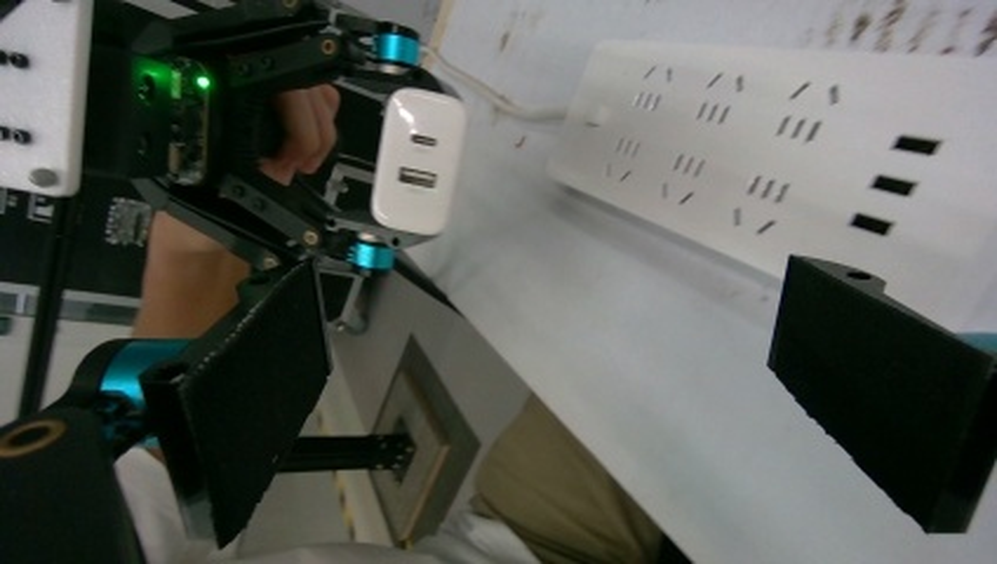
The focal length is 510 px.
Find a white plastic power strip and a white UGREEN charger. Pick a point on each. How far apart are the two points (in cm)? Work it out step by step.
White plastic power strip: at (45, 24), depth ~ 15.4 cm
White UGREEN charger: at (424, 113), depth ~ 16.7 cm
Offset across the image ~ 11.5 cm
Depth offset = 16.7 - 15.4 = 1.3 cm
Total distance = sqrt(offset across the image**2 + depth offset**2) = sqrt(11.5**2 + 1.3**2) = 11.6 cm
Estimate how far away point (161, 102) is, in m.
0.188
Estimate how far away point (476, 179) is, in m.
0.447
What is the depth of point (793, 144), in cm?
19.9
